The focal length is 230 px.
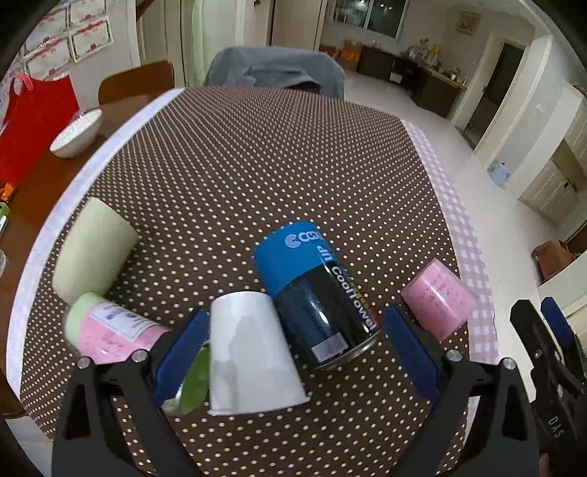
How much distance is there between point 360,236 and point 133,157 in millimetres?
435

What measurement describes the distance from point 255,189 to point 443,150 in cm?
271.4

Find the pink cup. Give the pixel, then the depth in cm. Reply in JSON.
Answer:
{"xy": [438, 297], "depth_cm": 19.4}

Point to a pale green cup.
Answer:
(92, 250)

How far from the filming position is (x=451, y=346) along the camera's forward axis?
0.723 feet

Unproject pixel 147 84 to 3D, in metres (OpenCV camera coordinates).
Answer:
(-0.599, -0.651, 0.595)

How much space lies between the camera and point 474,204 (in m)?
1.620

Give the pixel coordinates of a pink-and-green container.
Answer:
[110, 330]

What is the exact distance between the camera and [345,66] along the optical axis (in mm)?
3434

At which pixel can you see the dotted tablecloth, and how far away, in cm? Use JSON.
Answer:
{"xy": [257, 165], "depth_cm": 34.3}

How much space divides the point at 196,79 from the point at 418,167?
7.662 ft

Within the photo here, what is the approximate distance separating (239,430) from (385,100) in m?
3.591

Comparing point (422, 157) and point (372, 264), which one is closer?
point (372, 264)

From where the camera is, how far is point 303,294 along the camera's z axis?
0.177m

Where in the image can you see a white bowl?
[75, 134]

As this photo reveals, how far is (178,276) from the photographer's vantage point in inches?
9.16

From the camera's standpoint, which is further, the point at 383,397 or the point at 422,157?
the point at 422,157

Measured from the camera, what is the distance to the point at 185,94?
50.2cm

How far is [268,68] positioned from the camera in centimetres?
66.5

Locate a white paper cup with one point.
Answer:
(250, 352)

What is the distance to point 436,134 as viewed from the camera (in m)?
2.292

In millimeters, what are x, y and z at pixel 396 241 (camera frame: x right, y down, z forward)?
(142, -4, 296)

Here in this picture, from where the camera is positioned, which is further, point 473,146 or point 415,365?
point 473,146
